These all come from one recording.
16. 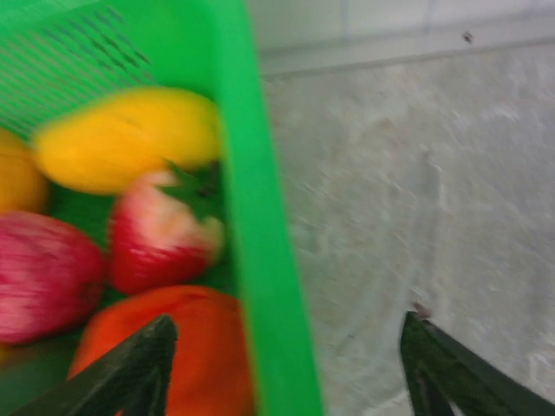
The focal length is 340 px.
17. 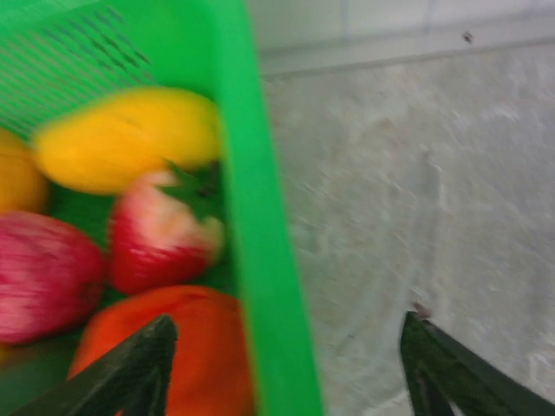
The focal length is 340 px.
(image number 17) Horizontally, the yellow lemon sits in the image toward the left.
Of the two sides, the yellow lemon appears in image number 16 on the left.
